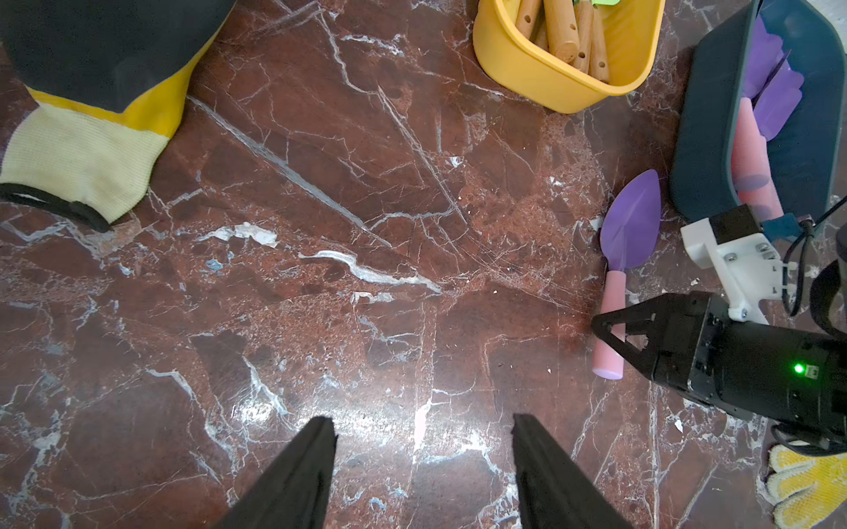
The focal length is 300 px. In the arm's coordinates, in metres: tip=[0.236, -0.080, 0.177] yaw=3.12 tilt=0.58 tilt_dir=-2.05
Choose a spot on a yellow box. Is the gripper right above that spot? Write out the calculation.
Yellow box: at (519, 65)
Going straight down, the gripper lands at: (367, 335)
Offset right in the picture ≈ 0.121 m
Offset up in the picture ≈ 0.217 m
Picture right, in the arm's axes = (cos(yaw), sin(yaw)) = (cos(3.12), sin(3.12)) = (-1.000, 0.022)
Picture up, in the arm's axes = (-sin(yaw), cos(yaw)) = (-0.022, -1.000)
Move = offset right * picture right + offset up * picture up = 0.121 * (-1.000, 0.022) + 0.217 * (-0.022, -1.000) = (-0.126, -0.214) m
Goal = tip + move = (0.236, -0.080) + (-0.126, -0.214) = (0.110, -0.294) m
Distance to move = sqrt((-0.126)^2 + (-0.214)^2) = 0.248 m
Lined up (within 0.02 m)? 0.248 >= 0.02, so no
